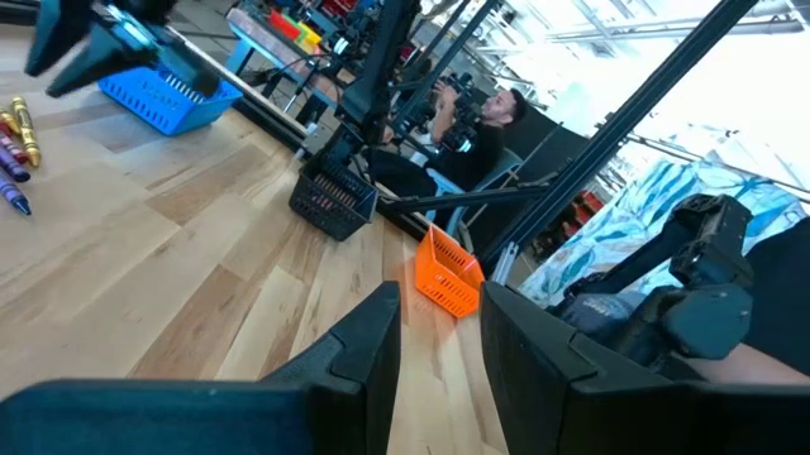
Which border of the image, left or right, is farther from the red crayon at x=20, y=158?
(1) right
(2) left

1

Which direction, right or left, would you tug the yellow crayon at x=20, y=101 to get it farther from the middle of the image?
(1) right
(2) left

2

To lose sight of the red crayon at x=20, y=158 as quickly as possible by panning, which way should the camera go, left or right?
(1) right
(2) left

1

